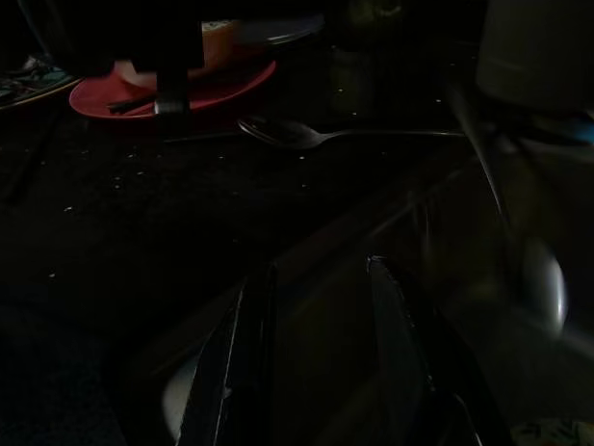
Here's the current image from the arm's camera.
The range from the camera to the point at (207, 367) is 7.1 centimetres.
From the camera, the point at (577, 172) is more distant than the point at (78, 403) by 17.1 centimetres.
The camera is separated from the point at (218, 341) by 7.6 centimetres.
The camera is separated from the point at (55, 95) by 44.3 centimetres.
